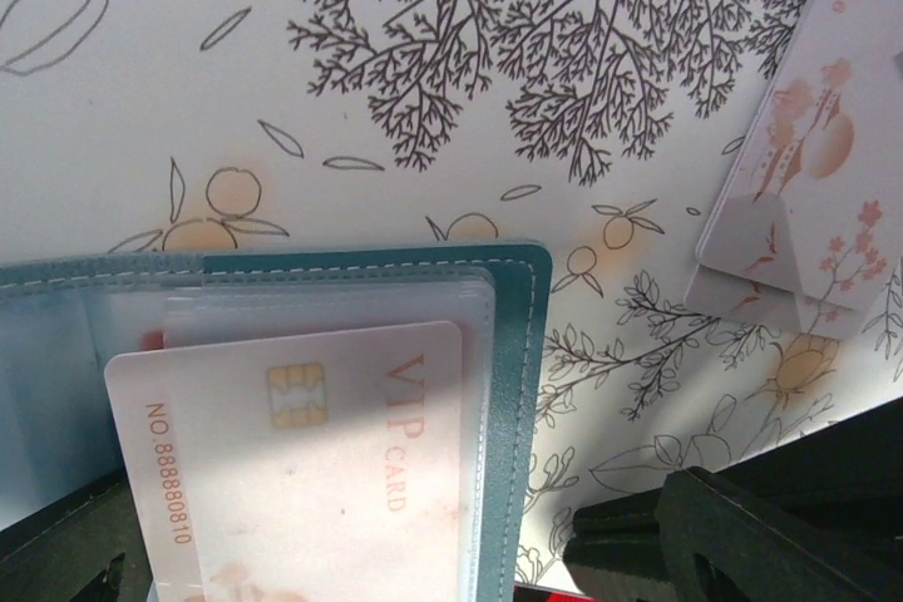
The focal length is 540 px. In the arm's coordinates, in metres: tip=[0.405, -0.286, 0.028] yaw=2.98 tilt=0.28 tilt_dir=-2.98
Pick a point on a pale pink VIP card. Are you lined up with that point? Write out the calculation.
Pale pink VIP card: at (291, 432)
Going straight down, the gripper lands at: (410, 489)
Gap right in the picture: about -0.019 m
Gap up in the picture: about 0.015 m
Picture right, in the arm's axes = (cos(yaw), sin(yaw)) = (cos(2.98), sin(2.98)) = (-0.987, 0.161)
Picture up, in the arm's axes = (-sin(yaw), cos(yaw)) = (-0.161, -0.987)
Move = gap right * picture right + gap up * picture up = -0.019 * (-0.987, 0.161) + 0.015 * (-0.161, -0.987) = (0.016, -0.018) m
New position = tip + move = (0.405, -0.286) + (0.016, -0.018) = (0.421, -0.304) m
Length of the move = sqrt(0.016^2 + (-0.018)^2) = 0.024 m
Lined up (within 0.02 m)? 0.024 >= 0.02, so no
